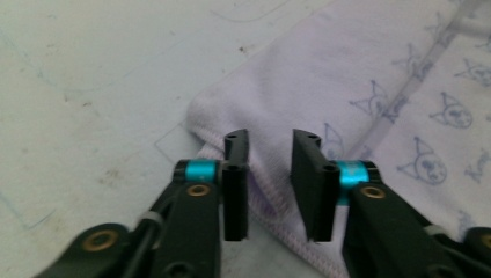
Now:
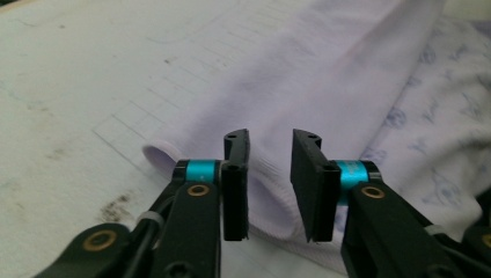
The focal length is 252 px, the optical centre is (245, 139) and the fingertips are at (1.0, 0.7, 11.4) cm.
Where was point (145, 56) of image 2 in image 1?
[212, 37]
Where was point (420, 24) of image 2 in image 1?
out of view
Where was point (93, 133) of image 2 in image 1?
[156, 150]
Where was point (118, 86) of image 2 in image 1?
[182, 79]
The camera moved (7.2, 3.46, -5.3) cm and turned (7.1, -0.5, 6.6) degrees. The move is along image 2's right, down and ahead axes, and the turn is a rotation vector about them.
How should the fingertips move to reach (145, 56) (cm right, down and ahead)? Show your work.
Same point in image 1: (212, 37)
Lens distortion: small
With the camera's turn undone = (212, 37) rotated by (-7.1, 0.5, -6.6) degrees = (206, 76)
Parallax in x = 206 - 145 = 61 px
Pixels from centre = 206 - 245 = -39 px
Depth = (focal length * move right - pixels from centre * move ahead) / parallax = (252 * 7.2 - (-39) * (-5.3)) / 61 = (1814.4 - 206.7) / 61 = 1607.7 / 61 = 26.4 cm
Right of the camera = (x - centre x) * depth / focal length = (145 - 245) * 26.4 / 252 = -10.5 cm
Down from the camera = (y - centre y) * depth / focal length = (56 - 139) * 26.4 / 252 = -8.7 cm
From the fingertips = (right, down, depth) - fingertips = (-10.5, -8.7, 26.4) - (1.0, 0.7, 11.4) = (-11.5, -9.4, 15.0) cm
Would the fingertips close on that exact spot? no
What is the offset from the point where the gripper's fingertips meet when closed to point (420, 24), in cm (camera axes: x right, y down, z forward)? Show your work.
Same point in image 1: out of view, so can't triangulate
Estimated depth: about 26.0 cm
Right of the camera: about 18.3 cm
Down from the camera: about -11.9 cm
From the fingertips = (right, down, depth) - fingertips = (18.3, -11.9, 26.0) - (1.0, 0.7, 11.4) = (17.3, -12.6, 14.6) cm
Would the fingertips close on that exact spot? no
